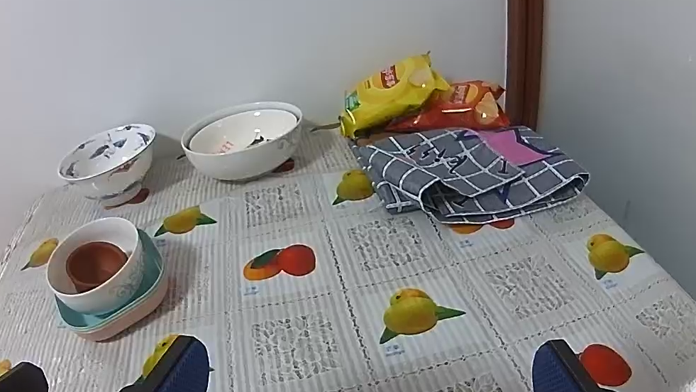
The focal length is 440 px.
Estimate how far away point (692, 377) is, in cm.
31.2
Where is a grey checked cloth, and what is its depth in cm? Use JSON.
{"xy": [462, 177], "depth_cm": 56.0}
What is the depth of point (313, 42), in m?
0.713
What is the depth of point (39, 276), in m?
0.487
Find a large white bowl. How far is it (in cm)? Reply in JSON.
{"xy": [238, 128], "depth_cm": 72.2}
